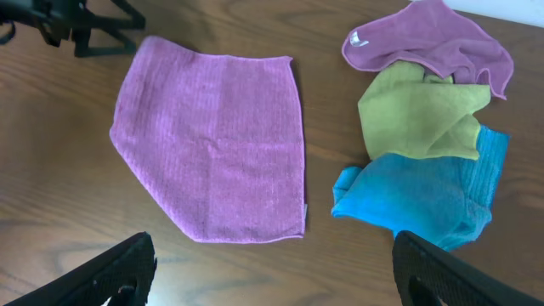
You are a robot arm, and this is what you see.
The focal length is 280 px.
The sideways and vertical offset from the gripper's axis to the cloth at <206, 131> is 9.8 cm left and 7.6 cm down.
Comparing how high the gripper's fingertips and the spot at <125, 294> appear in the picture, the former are higher.
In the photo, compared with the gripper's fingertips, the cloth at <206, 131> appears higher.
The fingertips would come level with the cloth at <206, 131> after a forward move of 32.7 cm.
